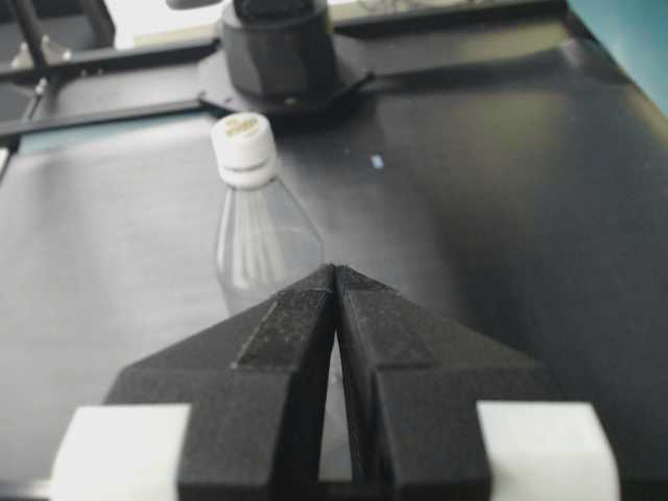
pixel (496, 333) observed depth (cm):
49.3
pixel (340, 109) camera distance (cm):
77.0
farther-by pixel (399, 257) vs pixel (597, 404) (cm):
12.8
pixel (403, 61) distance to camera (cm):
85.0
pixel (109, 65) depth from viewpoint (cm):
91.1
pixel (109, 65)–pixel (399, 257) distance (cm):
55.8
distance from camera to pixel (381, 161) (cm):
68.1
